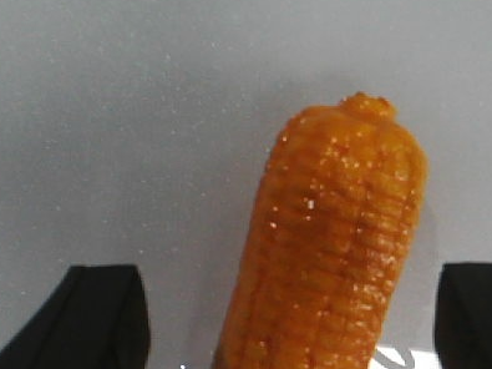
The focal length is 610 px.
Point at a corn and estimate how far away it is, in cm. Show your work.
Location: (339, 197)
Opposite edges: (240, 266), (387, 307)
Size in pixels = sqrt((387 - 240)^2 + (307 - 266)^2) = 153 px
Real size ≈ 3.8 cm
Depth = focal length * real size / size in pixels = 610 * 3.8 / 153 = 15.2 cm
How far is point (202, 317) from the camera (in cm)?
18.9
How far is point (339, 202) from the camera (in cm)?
14.7
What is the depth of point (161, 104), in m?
0.193
